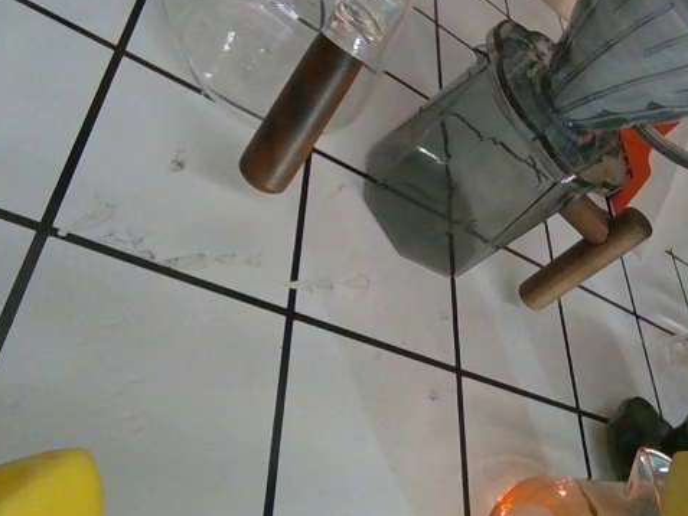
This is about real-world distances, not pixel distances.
Measured point to point, the spot at (107, 141) and the spot at (185, 205) are 39 mm apart.
The grey server at (476, 182) is at a depth of 267 mm.
The estimated distance from the spot at (664, 325) to the grey server at (476, 182) is 292 mm.
